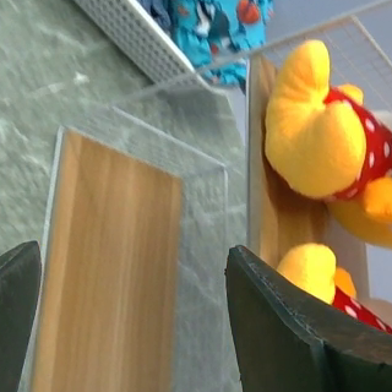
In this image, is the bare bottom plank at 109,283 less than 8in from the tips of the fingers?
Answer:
No
